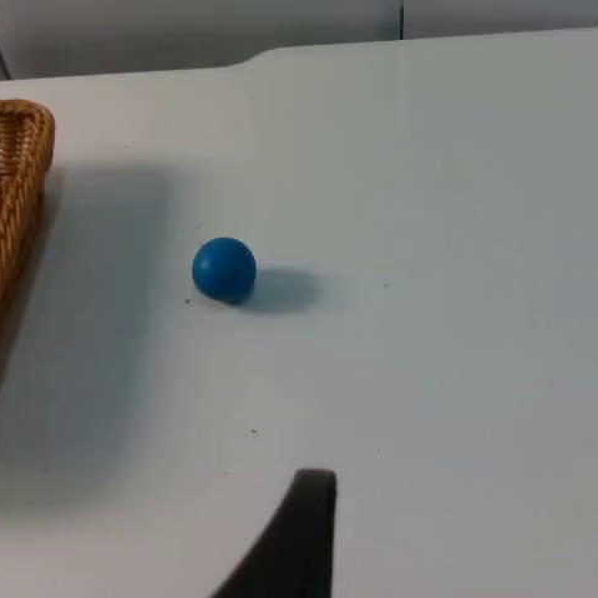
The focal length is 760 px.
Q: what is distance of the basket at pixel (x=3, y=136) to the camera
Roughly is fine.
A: ~54 cm.
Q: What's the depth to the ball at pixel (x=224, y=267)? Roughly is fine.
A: ~46 cm.
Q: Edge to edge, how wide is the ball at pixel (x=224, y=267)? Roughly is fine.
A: ~4 cm.
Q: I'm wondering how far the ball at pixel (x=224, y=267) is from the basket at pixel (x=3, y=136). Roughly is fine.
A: ~21 cm.
